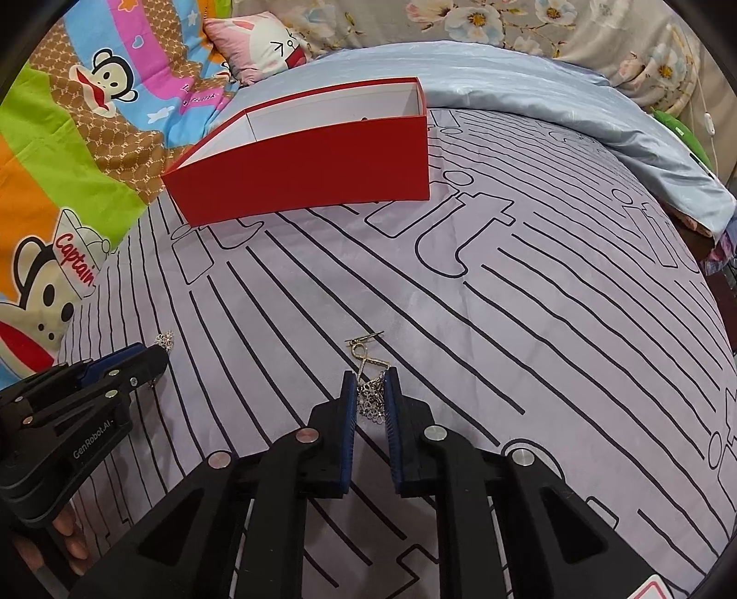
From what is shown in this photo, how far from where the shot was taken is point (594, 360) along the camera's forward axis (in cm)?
11.2

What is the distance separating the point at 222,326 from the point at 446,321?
0.431 feet

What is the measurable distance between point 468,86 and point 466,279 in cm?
35.8

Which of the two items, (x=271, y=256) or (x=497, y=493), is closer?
(x=497, y=493)

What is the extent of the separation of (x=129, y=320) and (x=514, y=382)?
10.95 inches

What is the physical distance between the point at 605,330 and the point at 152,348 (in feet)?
0.875

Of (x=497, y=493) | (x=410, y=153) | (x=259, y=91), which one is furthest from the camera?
(x=259, y=91)

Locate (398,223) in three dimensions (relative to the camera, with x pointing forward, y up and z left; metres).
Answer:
(0.187, 0.058, -0.019)

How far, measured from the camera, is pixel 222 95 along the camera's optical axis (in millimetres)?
470

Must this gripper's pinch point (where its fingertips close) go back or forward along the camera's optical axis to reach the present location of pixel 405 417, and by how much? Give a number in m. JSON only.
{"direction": "back", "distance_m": 0.046}

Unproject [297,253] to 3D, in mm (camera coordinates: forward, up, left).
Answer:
(184, 37, 49)

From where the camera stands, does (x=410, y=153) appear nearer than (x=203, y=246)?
Yes

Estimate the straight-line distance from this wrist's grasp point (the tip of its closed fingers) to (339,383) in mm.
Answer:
16

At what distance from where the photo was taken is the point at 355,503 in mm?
98

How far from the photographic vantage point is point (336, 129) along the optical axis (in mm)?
154

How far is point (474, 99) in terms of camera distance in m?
0.307

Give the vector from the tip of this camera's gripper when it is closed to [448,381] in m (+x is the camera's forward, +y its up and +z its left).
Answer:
(-0.006, 0.004, -0.034)

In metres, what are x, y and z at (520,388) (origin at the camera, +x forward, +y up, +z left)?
(0.115, -0.036, -0.069)

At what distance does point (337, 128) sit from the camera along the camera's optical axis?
0.154 metres

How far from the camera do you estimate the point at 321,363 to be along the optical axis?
0.138 metres

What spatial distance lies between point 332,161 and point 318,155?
1.1cm

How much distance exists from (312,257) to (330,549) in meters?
0.164

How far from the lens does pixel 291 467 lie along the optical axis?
0.060 metres

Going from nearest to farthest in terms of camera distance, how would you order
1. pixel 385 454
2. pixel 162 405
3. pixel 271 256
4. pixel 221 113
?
pixel 385 454
pixel 162 405
pixel 271 256
pixel 221 113

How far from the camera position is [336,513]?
0.317 ft

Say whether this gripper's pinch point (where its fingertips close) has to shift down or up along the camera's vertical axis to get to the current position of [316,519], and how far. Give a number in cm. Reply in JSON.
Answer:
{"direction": "down", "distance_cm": 5.2}

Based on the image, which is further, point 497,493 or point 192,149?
point 192,149
